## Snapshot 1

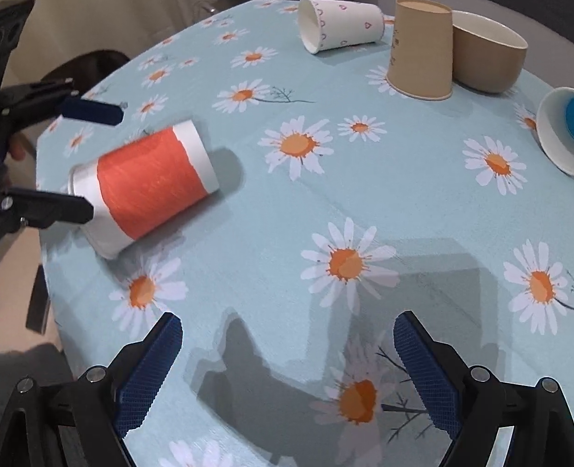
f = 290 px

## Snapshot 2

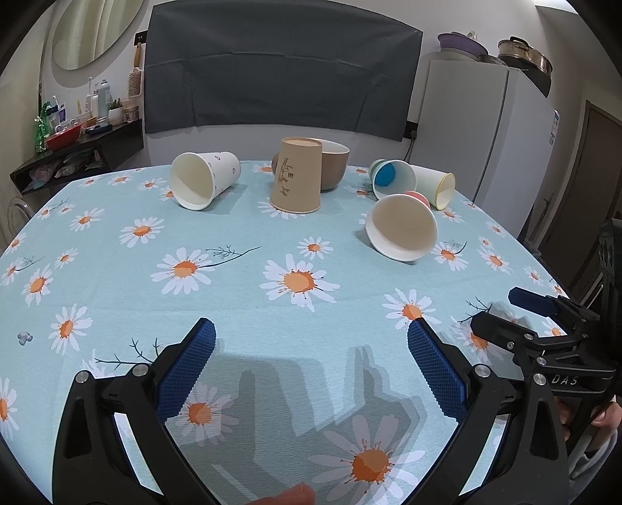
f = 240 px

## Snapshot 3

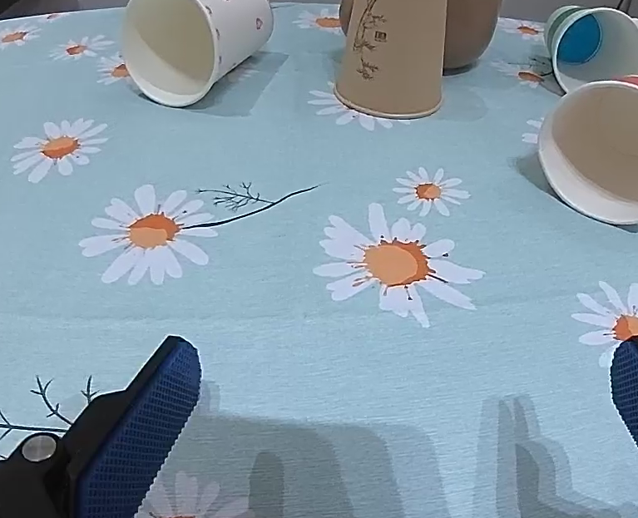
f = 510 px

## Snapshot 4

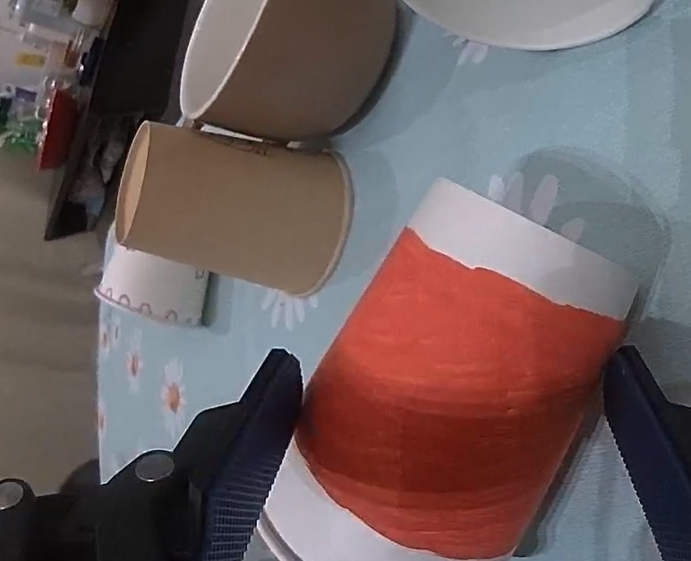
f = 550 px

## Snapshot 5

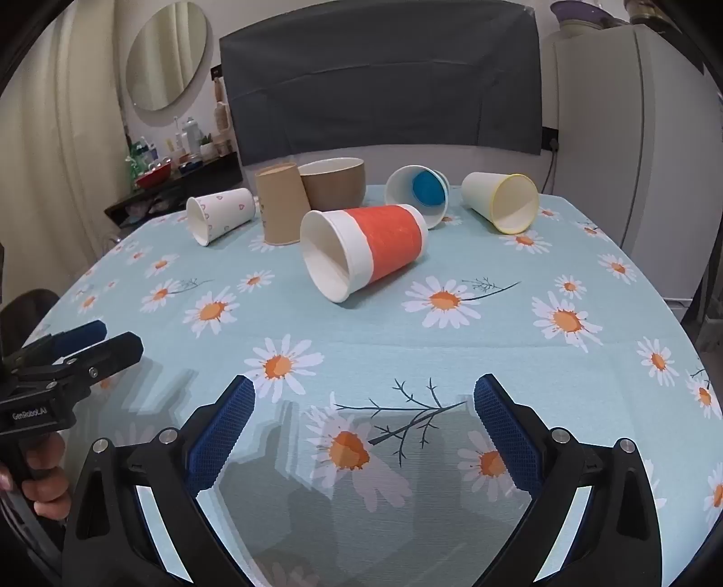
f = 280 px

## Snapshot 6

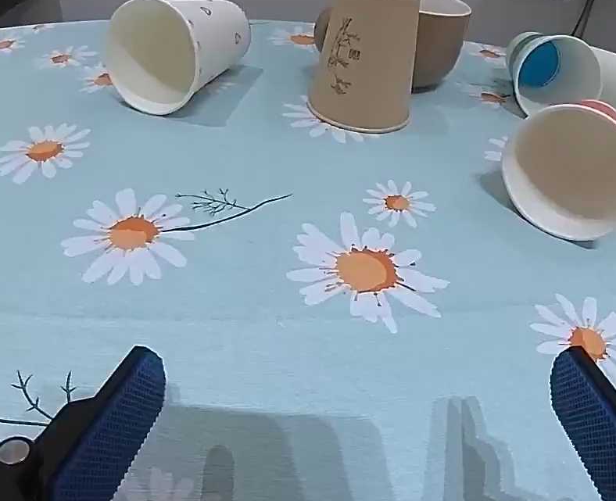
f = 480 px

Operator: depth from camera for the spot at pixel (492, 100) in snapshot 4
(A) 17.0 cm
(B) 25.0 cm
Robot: A
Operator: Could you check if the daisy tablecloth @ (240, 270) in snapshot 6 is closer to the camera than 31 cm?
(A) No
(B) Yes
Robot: B
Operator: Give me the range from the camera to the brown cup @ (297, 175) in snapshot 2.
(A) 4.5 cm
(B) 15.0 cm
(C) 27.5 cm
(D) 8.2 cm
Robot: C
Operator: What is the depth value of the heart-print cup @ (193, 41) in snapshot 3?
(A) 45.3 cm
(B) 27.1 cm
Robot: B
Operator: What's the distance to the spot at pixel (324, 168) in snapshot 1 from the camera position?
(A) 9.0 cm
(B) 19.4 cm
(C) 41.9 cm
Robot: B
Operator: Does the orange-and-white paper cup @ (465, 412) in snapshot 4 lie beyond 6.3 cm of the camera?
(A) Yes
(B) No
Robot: A
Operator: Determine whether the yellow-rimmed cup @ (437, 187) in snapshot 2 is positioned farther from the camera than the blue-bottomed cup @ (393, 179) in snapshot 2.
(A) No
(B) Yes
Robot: A
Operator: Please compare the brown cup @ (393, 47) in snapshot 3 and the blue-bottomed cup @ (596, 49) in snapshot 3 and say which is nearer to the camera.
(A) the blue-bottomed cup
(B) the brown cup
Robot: B
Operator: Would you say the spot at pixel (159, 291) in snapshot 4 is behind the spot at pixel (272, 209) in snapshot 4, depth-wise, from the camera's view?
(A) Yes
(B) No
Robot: A
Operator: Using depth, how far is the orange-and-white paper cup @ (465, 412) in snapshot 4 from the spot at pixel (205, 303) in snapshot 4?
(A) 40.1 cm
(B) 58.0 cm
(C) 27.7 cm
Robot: C
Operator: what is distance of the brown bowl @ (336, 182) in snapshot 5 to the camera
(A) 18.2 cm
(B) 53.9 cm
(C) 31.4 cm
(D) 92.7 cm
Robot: C
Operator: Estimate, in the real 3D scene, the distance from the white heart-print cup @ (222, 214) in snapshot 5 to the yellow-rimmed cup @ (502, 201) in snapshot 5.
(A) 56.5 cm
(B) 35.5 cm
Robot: B
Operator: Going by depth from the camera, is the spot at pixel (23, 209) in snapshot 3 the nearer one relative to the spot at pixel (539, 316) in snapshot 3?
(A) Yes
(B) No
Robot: B
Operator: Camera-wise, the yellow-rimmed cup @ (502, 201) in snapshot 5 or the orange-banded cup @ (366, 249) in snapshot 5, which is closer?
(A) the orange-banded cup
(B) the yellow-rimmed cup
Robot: A
